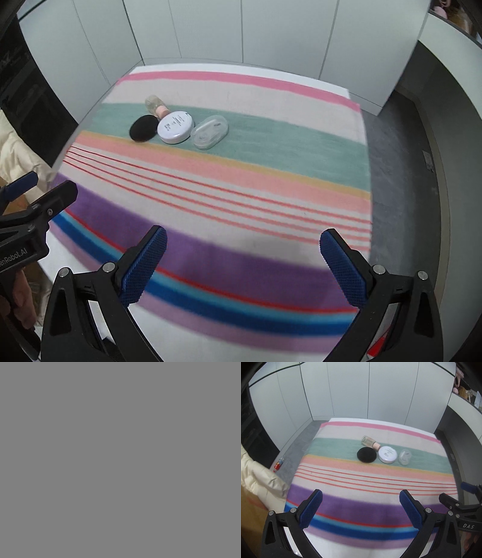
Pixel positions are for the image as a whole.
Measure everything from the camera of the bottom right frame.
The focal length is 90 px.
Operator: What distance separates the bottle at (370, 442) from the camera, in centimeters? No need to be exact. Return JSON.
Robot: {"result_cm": 27}
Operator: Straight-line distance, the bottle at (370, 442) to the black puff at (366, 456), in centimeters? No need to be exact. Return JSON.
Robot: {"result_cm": 5}
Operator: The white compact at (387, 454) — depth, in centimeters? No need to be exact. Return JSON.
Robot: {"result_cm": 25}
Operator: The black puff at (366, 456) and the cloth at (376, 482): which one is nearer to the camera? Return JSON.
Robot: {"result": "cloth"}
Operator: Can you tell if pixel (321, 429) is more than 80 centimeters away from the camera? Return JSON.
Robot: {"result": false}
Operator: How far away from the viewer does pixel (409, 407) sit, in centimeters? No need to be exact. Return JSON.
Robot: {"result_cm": 78}
